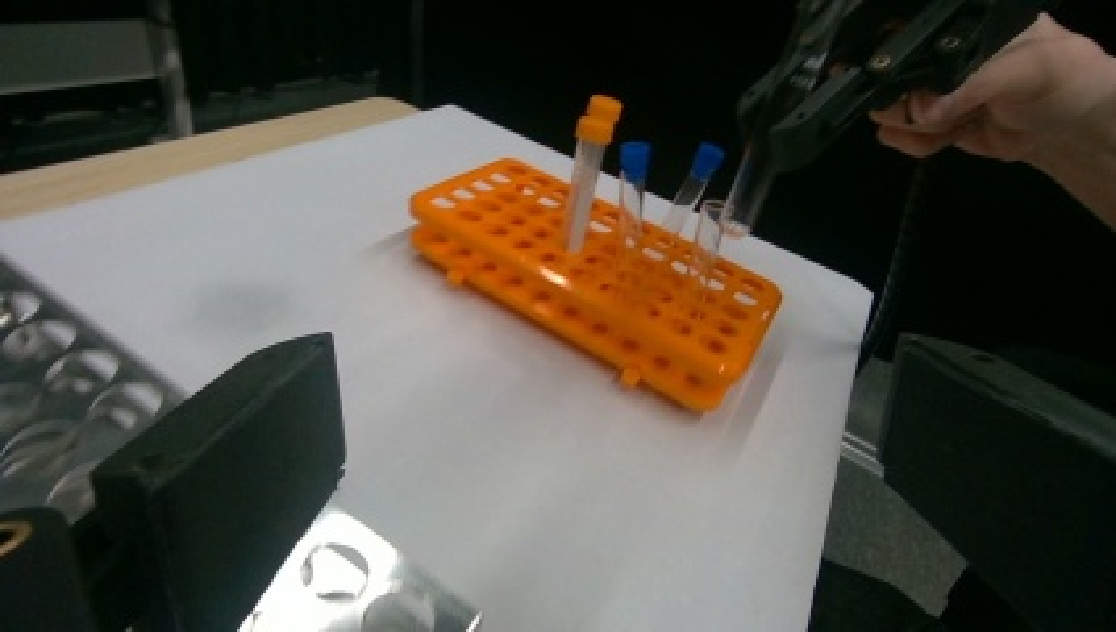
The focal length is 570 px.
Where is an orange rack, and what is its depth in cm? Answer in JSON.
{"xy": [675, 327], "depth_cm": 34.2}
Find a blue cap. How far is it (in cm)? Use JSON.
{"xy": [706, 159], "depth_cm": 35.8}
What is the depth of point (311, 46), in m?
2.085
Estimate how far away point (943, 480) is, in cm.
7.5
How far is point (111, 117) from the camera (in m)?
1.761
